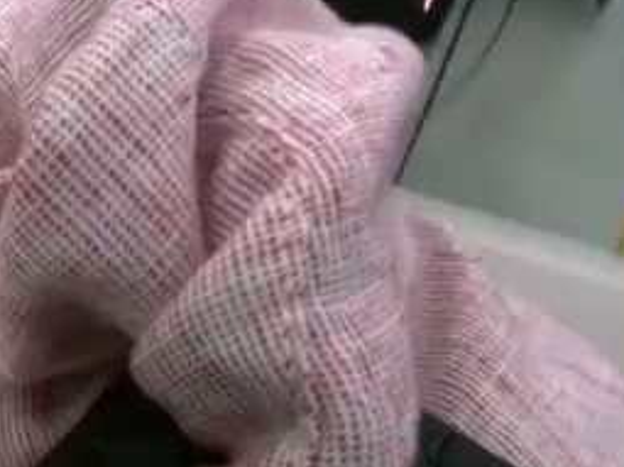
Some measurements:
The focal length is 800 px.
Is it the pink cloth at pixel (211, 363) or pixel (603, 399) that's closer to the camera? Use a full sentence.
Between the pink cloth at pixel (211, 363) and pixel (603, 399), the one closer to the camera is the pink cloth at pixel (211, 363).
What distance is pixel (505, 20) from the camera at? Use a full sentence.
The distance from the camera to pixel (505, 20) is 272.2 cm.
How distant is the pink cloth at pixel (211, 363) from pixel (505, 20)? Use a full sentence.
The straight-line distance between pixel (505, 20) and the pink cloth at pixel (211, 363) is 280.9 cm.
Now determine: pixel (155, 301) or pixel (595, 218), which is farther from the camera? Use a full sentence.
Seen from the camera, of pixel (155, 301) and pixel (595, 218) the further one is pixel (595, 218).
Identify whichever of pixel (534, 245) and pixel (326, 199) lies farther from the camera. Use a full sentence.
In this photo, of pixel (534, 245) and pixel (326, 199), the more distant one is pixel (534, 245).
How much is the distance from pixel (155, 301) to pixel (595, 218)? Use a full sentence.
The distance from pixel (155, 301) to pixel (595, 218) is 213.5 cm.
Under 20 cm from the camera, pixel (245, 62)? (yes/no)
yes
